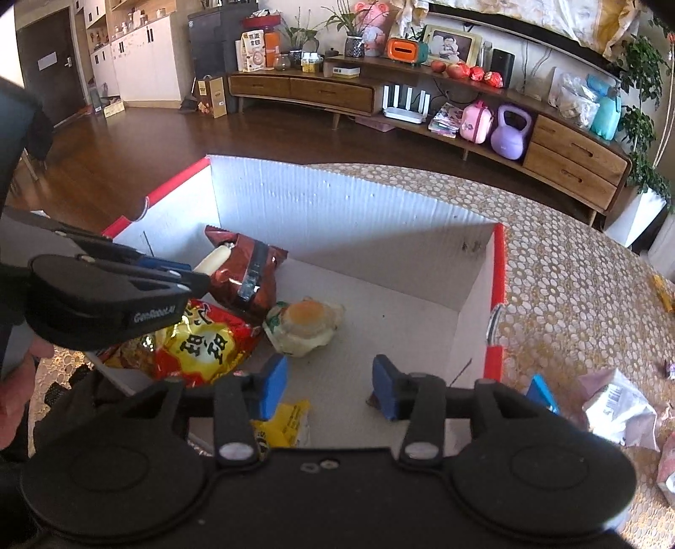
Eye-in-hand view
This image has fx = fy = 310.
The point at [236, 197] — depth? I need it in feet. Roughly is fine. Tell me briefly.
Estimated at 1 ft.

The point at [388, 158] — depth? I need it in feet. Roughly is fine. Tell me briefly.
Approximately 5 ft.

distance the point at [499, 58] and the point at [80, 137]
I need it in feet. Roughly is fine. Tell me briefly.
approx 13 ft

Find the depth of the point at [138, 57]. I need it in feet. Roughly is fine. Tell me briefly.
7 ft, roughly.

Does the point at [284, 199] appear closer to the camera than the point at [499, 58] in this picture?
Yes

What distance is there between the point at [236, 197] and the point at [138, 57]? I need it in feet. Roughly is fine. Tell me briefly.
About 12 ft.

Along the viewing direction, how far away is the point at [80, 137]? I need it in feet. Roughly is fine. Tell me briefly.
Roughly 8 ft from the viewpoint.

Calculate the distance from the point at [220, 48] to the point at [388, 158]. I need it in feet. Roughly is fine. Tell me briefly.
Roughly 5 ft.

